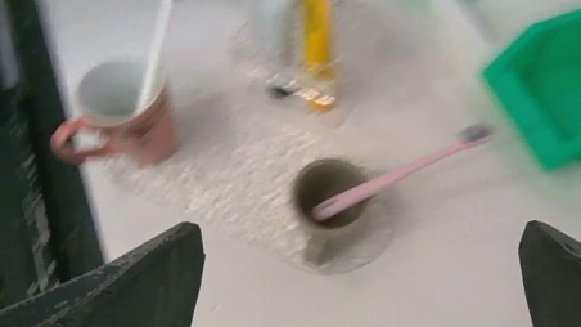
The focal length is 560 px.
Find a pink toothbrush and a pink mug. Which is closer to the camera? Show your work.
Pink toothbrush: pixel (474, 135), depth ≈ 38.1 cm
Pink mug: pixel (138, 133), depth ≈ 44.4 cm
Comparison: 38.1 < 44.4
Answer: pink toothbrush
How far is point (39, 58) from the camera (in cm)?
57.1
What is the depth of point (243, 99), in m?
0.548
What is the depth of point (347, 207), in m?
0.446
